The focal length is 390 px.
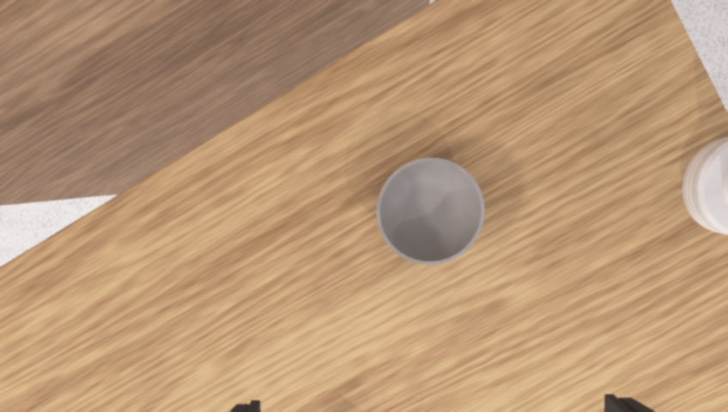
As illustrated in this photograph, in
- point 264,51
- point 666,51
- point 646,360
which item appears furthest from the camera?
point 264,51

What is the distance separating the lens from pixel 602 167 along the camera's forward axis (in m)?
0.363

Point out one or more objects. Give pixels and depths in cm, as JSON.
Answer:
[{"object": "bowl", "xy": [430, 211], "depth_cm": 36.6}]

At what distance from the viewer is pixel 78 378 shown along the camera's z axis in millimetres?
392

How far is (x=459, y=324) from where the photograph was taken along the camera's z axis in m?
0.379

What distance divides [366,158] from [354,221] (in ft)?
0.197

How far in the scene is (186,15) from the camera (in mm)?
471

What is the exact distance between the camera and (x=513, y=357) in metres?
0.381

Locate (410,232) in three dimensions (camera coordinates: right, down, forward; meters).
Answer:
(0.044, 0.024, 0.367)

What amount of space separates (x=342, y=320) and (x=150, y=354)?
194 millimetres

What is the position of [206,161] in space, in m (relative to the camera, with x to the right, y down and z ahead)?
(-0.148, -0.042, 0.370)

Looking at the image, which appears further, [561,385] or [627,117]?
[561,385]

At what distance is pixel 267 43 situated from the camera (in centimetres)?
66.1

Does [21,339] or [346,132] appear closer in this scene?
[346,132]

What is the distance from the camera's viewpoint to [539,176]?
365mm

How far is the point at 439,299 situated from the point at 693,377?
256mm

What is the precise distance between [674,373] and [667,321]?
5.3 cm

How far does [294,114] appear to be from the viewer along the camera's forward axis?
1.195 feet
